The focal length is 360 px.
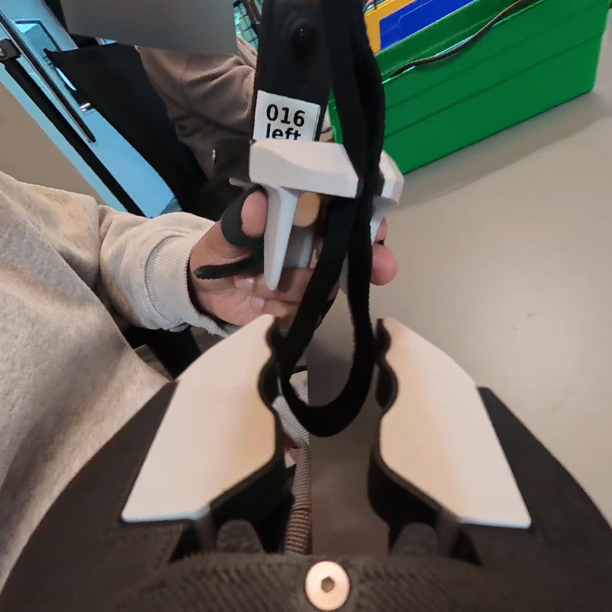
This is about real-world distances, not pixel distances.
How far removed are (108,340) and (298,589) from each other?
0.299 metres

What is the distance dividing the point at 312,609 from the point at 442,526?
0.028 meters

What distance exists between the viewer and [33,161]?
3622 mm

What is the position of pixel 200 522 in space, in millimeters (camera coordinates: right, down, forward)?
(-18, 38, 61)

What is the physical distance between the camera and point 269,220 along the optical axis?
15.5cm

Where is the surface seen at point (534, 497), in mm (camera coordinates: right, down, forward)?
(44, 36, 61)

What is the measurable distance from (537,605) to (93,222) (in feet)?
1.309

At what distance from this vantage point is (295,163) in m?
0.124

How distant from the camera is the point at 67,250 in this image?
1.035ft

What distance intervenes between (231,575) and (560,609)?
0.158 ft

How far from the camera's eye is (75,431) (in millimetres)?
241

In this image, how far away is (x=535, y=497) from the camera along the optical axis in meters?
0.061

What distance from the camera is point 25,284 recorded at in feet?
0.895

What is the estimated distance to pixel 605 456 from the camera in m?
0.139

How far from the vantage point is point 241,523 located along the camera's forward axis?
58mm

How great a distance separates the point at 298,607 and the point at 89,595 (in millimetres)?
31

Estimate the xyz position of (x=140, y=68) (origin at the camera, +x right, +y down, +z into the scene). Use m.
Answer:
(-0.467, -0.675, 1.137)
